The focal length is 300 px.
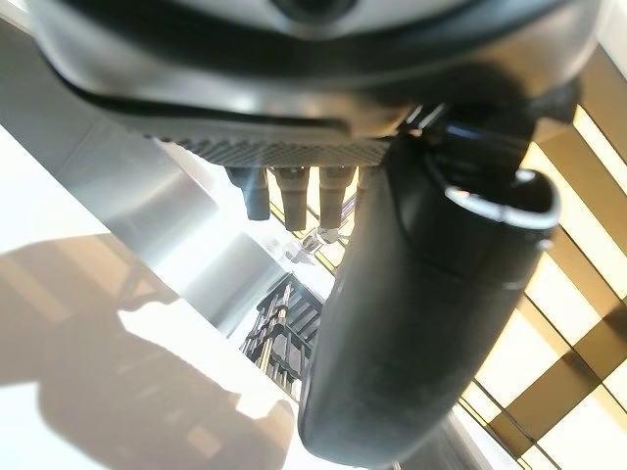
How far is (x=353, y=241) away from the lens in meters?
0.068

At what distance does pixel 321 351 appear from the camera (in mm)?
84

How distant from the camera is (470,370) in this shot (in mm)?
65

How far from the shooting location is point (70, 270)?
0.105 meters

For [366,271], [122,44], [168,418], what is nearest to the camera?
[122,44]

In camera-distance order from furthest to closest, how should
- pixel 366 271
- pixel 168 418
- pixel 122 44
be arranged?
pixel 168 418 > pixel 366 271 > pixel 122 44

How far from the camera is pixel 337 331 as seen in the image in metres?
0.075

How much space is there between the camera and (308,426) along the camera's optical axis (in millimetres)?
99

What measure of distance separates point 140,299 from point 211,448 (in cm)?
6.1

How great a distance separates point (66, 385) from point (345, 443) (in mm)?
79

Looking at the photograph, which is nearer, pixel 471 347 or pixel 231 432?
pixel 471 347

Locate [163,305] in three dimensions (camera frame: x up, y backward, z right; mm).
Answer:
(-23, -125, -67)

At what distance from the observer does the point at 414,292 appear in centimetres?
5.6

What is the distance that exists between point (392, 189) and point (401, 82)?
0.017 meters

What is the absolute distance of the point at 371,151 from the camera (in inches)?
2.96

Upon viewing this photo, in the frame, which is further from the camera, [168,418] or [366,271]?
[168,418]

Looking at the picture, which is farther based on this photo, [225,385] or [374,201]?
[225,385]

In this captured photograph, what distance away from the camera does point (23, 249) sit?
9.7cm

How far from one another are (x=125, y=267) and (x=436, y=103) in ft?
0.419

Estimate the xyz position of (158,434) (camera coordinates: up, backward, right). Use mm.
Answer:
(-55, -90, -50)

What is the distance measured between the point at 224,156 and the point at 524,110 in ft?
0.215

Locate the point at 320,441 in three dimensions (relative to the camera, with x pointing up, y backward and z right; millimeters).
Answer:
(-61, -96, -2)
